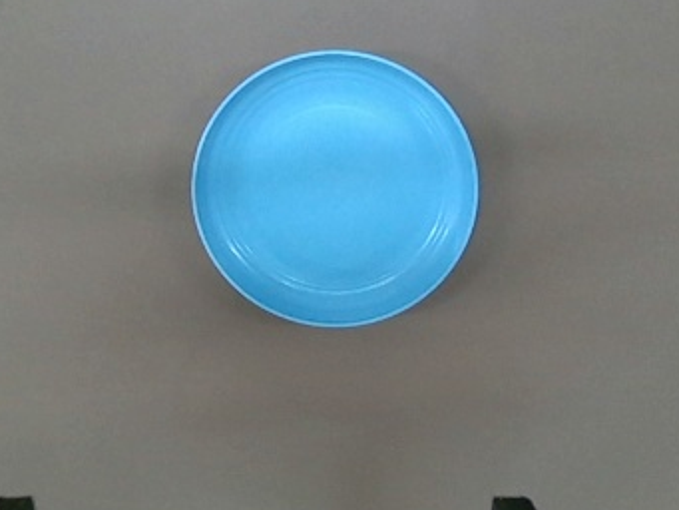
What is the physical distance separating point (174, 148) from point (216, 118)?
1.96 inches

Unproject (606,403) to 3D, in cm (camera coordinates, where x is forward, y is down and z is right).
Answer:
(61.1, 11.5, 20.7)

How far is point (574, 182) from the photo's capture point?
553 millimetres

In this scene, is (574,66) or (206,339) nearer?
(574,66)

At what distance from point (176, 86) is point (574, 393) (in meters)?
0.379

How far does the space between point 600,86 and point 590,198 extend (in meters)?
0.079

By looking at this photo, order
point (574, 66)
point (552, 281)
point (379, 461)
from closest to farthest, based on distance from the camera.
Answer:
point (574, 66), point (552, 281), point (379, 461)

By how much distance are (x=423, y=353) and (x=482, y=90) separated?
203 millimetres

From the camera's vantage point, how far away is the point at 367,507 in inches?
25.29

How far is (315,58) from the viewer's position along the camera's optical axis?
1.653ft

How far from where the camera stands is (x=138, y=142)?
542mm

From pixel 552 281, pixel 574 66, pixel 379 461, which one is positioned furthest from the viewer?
pixel 379 461

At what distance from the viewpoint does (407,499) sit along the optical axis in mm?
639

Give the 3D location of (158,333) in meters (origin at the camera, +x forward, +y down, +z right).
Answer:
(0.591, 0.060, -0.140)

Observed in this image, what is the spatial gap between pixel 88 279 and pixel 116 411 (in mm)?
112

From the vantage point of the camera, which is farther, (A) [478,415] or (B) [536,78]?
(A) [478,415]

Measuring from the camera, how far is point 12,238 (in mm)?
566

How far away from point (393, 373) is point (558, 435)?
5.59 inches

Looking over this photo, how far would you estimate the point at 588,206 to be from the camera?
0.560m

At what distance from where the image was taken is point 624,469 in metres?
0.631

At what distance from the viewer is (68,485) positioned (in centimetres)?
63.6

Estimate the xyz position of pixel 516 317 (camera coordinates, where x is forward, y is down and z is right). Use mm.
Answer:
(588, 47, 133)

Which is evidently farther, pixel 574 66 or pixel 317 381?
pixel 317 381
